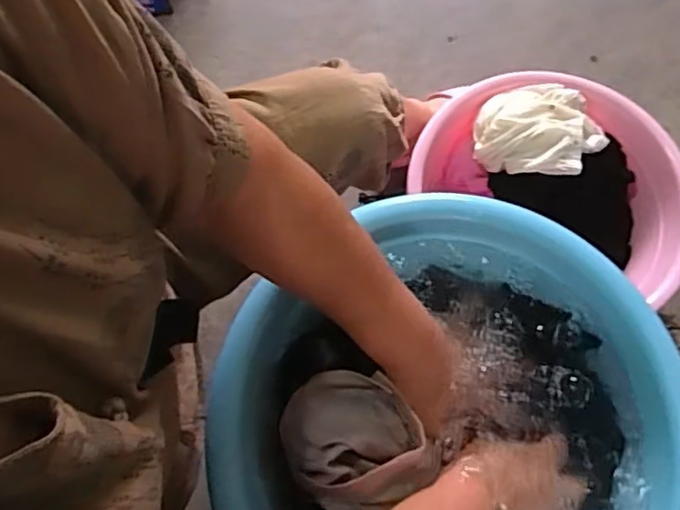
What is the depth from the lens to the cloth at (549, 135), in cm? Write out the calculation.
Edge pixels: (473, 139), (609, 140)
Real size parallel to the image plane ≈ 18.3 cm
Size in the image = sqrt((609 - 473)^2 + (140 - 139)^2) = 136 px
Focal length ≈ 640 px
Depth = focal length * real size / size in the image = 640 * 18.3 / 136 = 86.1 cm
